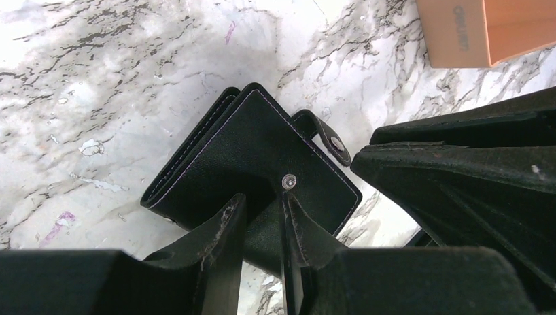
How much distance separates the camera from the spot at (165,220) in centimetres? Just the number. 15.1
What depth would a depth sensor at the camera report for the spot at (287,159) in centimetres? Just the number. 15.8
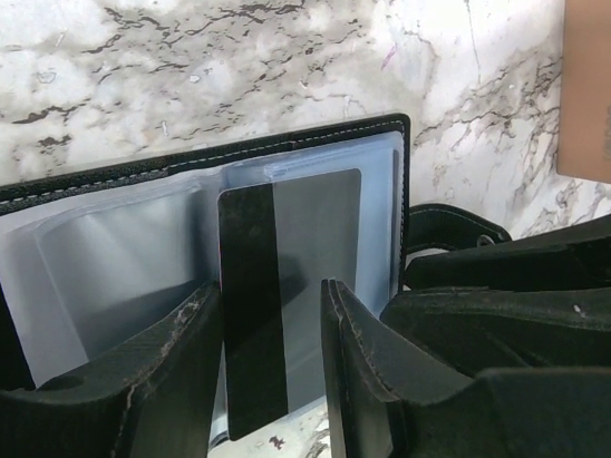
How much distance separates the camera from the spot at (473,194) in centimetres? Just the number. 23.7
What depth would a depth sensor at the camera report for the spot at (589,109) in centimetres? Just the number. 26.0
